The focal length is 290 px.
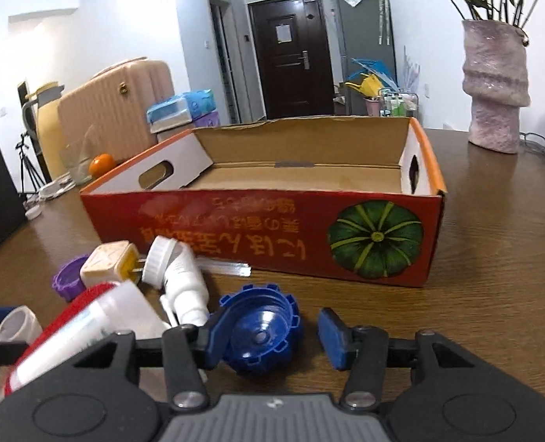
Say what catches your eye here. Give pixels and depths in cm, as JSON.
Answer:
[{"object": "blue cap", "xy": [263, 328], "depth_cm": 14.0}, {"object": "open red cardboard box", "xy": [275, 232], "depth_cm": 19.4}]

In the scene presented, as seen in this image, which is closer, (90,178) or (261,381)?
(261,381)

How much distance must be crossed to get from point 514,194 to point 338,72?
4.55 m

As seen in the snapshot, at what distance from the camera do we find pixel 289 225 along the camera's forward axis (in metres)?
0.19

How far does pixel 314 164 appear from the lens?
1.302 feet

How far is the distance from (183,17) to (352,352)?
3219mm

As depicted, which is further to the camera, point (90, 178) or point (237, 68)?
point (237, 68)

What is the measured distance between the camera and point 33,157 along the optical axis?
92.30 inches

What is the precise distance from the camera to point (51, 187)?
22.37 inches

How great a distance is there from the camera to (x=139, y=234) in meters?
0.25

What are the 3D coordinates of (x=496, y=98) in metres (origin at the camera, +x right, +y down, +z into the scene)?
(0.368, -0.215, 0.347)

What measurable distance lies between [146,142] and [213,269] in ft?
1.55

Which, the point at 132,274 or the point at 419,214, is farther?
the point at 132,274

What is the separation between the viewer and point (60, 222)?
0.41 m

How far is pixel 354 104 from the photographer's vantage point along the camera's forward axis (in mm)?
2797

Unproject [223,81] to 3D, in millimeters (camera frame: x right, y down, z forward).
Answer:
(-618, -1794, 3390)

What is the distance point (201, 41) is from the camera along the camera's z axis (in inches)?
107.42

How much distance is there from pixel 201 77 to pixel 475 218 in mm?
3142
